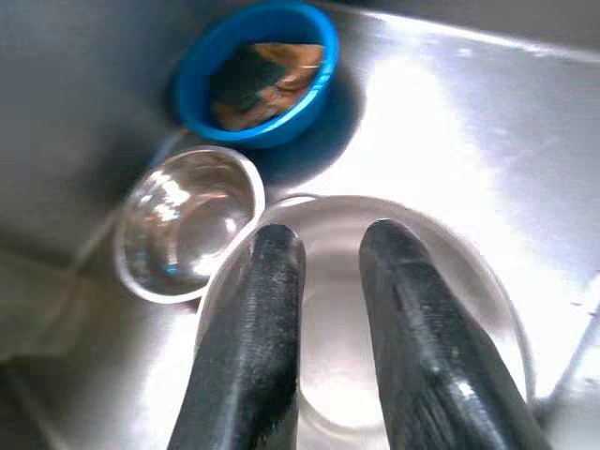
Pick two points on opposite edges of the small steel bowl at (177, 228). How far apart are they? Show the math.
True span ~ 13.8 cm
Edges: (132, 291), (233, 152)
Span in the image = sqrt((233 - 132)**2 + (291 - 152)**2) = 172 px
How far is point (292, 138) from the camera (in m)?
0.333
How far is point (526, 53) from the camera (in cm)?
29.5
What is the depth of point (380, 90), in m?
0.326
